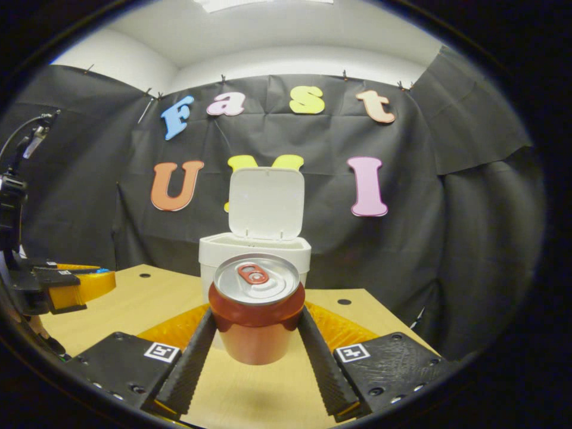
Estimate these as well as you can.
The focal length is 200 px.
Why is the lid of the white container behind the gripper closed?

It is not closed; the lid is open.

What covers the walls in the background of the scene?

Black fabric or sheeting.

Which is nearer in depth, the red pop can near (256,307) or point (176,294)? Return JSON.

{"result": "red pop can near (256,307)"}

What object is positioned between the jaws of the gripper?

A red can.

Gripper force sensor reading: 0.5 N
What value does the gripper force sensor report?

The gripper force sensor reports 0.5 N.

